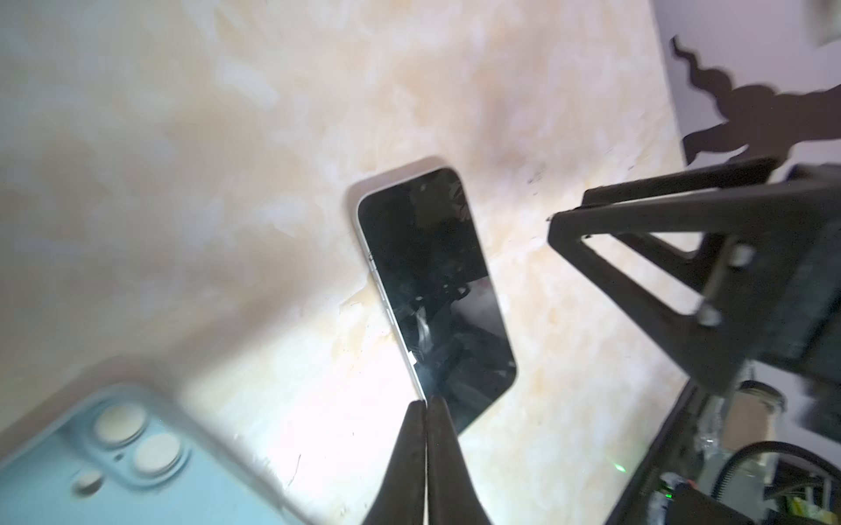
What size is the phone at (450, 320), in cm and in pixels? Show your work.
Actual size: about 15.2 cm
Opposite edges: (396, 170), (483, 411)
Apparent size = sqrt((483 - 396)^2 + (411 - 170)^2) = 256 px
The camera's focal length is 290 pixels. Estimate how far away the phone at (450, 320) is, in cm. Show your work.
Distance = focal length * actual size / apparent size = 290 * 15.2 / 256 = 17.2 cm
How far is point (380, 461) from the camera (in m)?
0.16
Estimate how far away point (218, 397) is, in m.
0.13
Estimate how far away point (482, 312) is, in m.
0.19
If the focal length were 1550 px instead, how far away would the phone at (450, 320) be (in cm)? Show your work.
Distance = focal length * actual size / apparent size = 1550 * 15.2 / 256 = 92.0 cm
